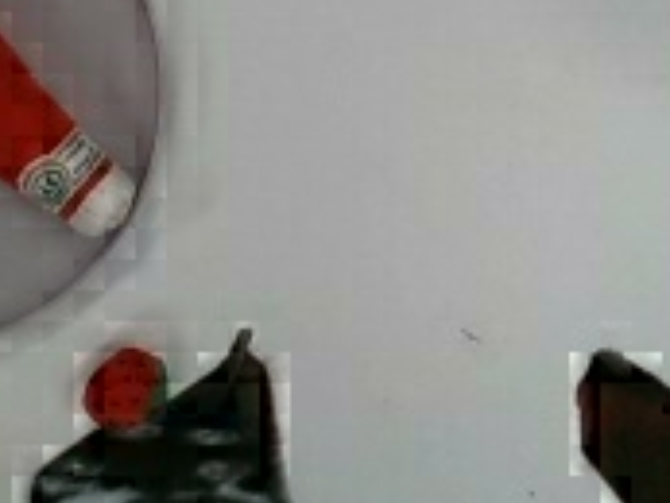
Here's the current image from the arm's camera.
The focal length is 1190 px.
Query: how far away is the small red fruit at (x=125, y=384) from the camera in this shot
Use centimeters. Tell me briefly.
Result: Maybe 57.4 centimeters.
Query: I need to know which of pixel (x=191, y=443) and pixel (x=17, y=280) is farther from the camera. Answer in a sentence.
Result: My answer is pixel (x=17, y=280).
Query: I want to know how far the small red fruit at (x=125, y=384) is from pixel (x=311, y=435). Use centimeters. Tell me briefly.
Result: Around 9.5 centimeters.
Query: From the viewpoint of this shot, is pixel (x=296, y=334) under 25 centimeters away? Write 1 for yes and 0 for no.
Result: 0
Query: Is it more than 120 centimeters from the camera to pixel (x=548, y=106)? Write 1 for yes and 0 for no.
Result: 0
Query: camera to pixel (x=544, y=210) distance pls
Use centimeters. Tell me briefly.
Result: Estimated at 60.4 centimeters.
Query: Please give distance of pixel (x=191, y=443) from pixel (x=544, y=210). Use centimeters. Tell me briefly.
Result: About 48.9 centimeters apart.
